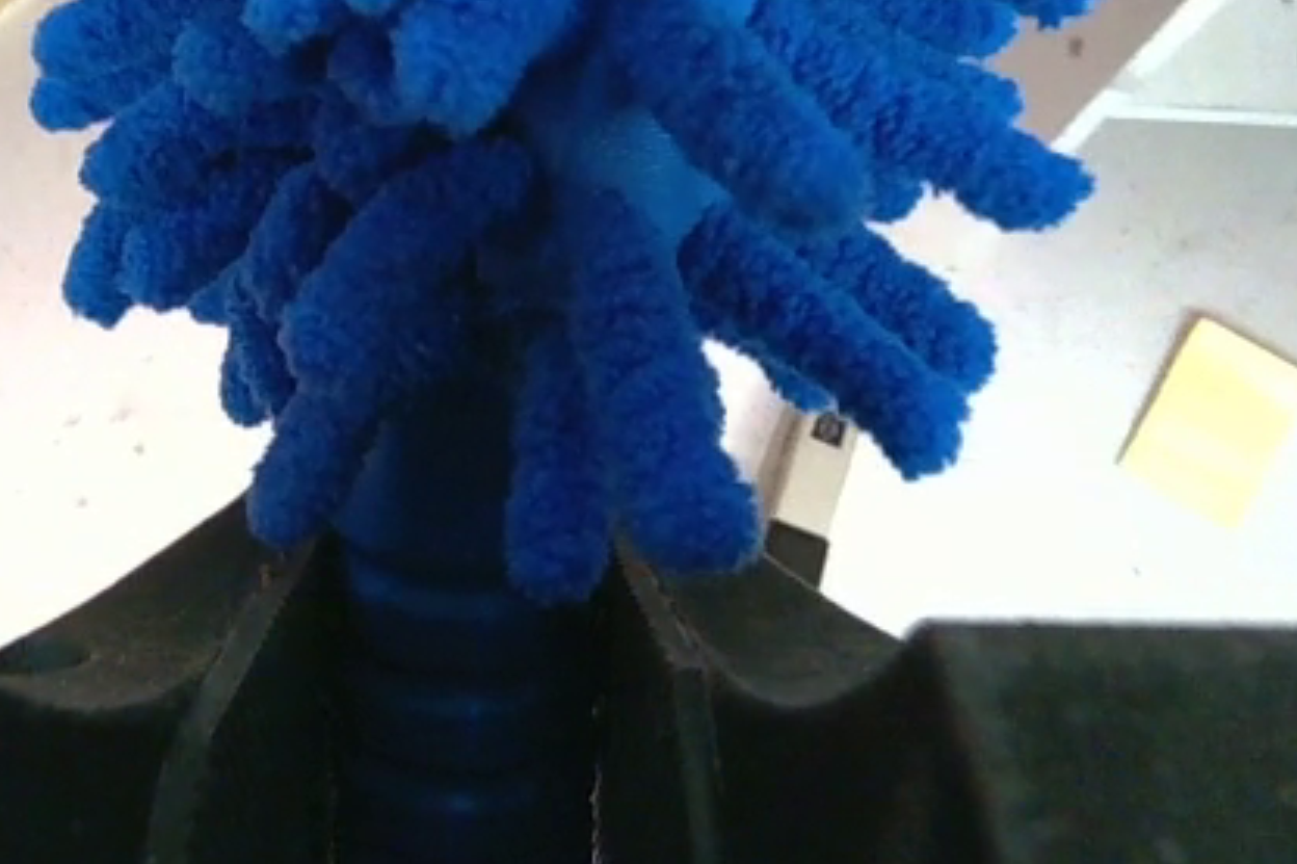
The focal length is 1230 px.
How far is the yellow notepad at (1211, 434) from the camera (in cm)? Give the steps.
True span ≈ 7.8 cm
Endpoints: (1176, 500), (1259, 346)
Apparent span = √((1259 - 1176)² + (500 - 346)²) = 175 px
Distance = focal length × true span / apparent span = 1230 × 7.8 / 175 = 54.8 cm
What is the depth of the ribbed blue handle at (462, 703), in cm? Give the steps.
True span ≈ 2.0 cm
Endpoints: (345, 702), (592, 705)
Apparent span = √((592 - 345)² + (705 - 702)²) = 247 px
Distance = focal length × true span / apparent span = 1230 × 2.0 / 247 = 10.0 cm
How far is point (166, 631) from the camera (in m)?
0.081
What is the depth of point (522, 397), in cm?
9.0
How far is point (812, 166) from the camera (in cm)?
7.3
